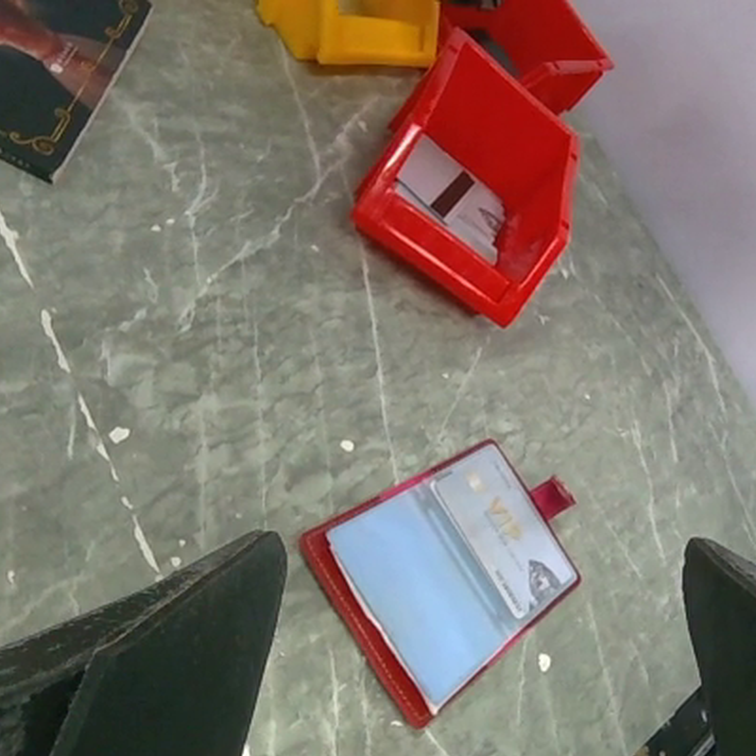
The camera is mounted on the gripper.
**Question:** A puck slides from the card holder at (550,496) horizontally toward the right border of the image. Will it go over the image's central vertical line?
**Answer:** no

**Question:** Suppose the image is cut in two down the middle and only the right piece is saved. Is the part of the card holder at (550,496) in the saved piece?
**Answer:** yes

